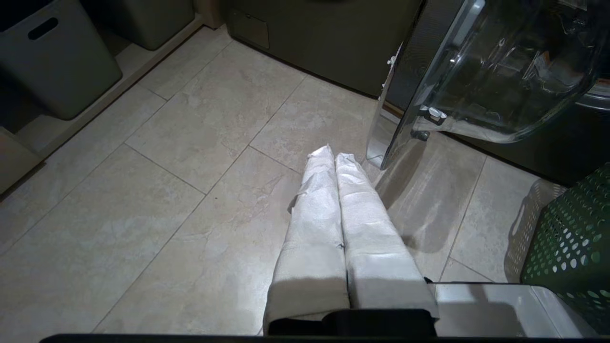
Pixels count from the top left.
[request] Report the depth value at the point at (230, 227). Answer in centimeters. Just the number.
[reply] 86.9
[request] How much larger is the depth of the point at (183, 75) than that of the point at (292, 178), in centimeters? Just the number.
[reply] 17.3
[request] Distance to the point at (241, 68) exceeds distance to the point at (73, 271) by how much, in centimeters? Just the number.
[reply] 35.0
